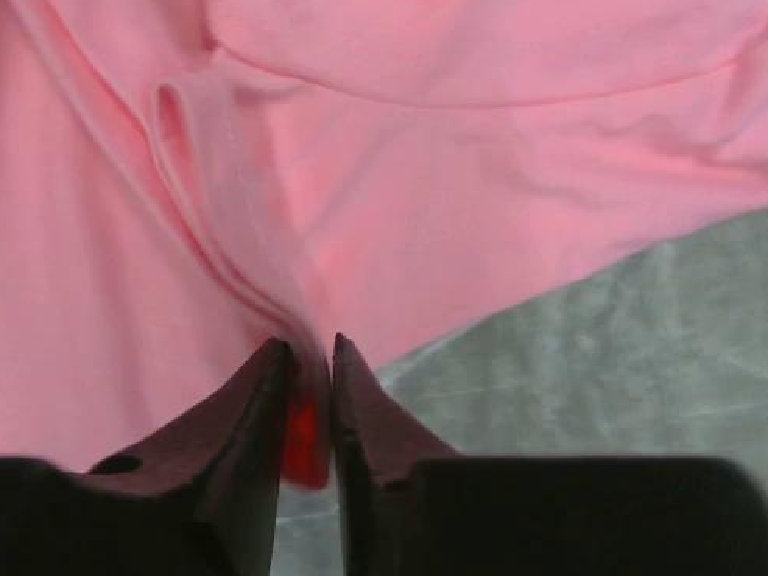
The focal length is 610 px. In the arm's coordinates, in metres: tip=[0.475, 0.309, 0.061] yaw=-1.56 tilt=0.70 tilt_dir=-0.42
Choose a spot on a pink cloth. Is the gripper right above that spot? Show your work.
Pink cloth: pixel (136, 139)
Spot straight below the gripper: (275, 312)
Error right in the image ~ -0.035 m
Error up in the image ~ 0.049 m
Image right, in the arm's axes = (cos(yaw), sin(yaw)) = (cos(-1.56), sin(-1.56)) = (0.011, -1.000)
Image up, in the arm's axes = (-sin(yaw), cos(yaw)) = (1.000, 0.011)
Move = error right * image right + error up * image up = -0.035 * (0.011, -1.000) + 0.049 * (1.000, 0.011) = (0.049, 0.036) m
Goal = tip + move = (0.475, 0.309) + (0.049, 0.036) = (0.524, 0.345) m
Length of the move = sqrt(0.049**2 + 0.036**2) = 0.061 m
Lined up (within 0.02 m)? 0.061 >= 0.02, so no
